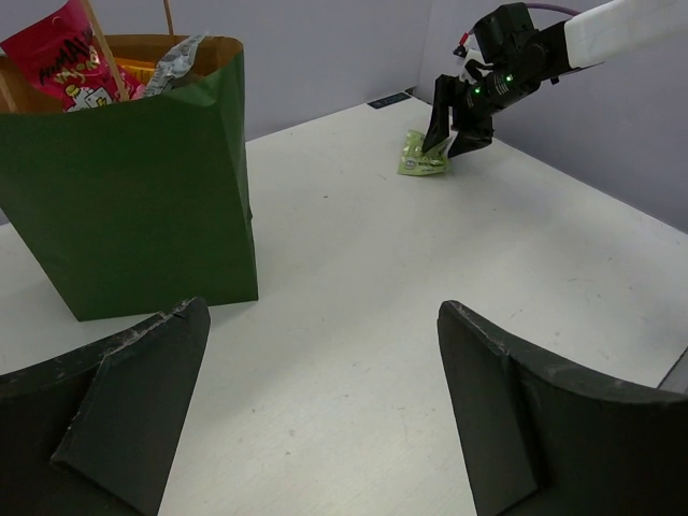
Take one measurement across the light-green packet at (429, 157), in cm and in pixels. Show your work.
Actual span: about 8.1 cm
Edge pixels: (403, 151), (449, 162)
Span in pixels = sqrt((449 - 403)^2 + (162 - 151)^2) = 47 px
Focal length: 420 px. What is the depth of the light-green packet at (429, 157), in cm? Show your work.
Depth = focal length * actual span / span in pixels = 420 * 8.1 / 47 = 72.4 cm
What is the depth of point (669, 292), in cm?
55.3
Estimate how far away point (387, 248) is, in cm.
59.2
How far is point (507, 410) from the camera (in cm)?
8.8
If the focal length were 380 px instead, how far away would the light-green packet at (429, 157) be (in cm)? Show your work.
Depth = focal length * actual span / span in pixels = 380 * 8.1 / 47 = 65.5 cm
